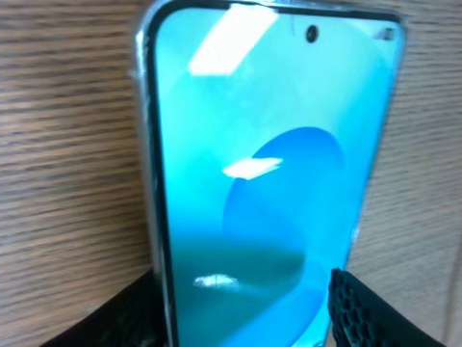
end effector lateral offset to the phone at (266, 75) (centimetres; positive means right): +0.4
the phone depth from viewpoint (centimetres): 7.3
